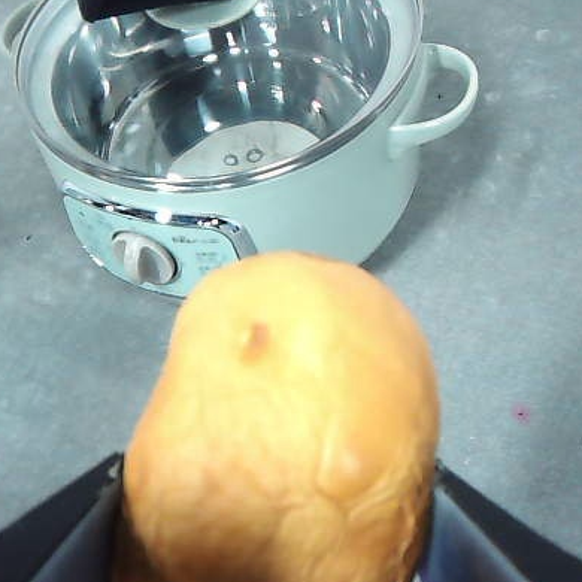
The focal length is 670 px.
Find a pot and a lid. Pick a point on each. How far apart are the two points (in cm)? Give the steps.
Pot: pixel (212, 133), depth ≈ 51.5 cm
Lid: pixel (145, 103), depth ≈ 48.8 cm
Difference across the image ≈ 4.8 cm
Depth difference = 51.5 - 48.8 = 2.7 cm
Distance = sqrt(difference across the image^2 + depth difference^2) = sqrt(4.8^2 + 2.7^2) = 5.5 cm
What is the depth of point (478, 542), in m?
0.10
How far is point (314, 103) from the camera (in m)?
0.49
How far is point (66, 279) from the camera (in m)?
0.49
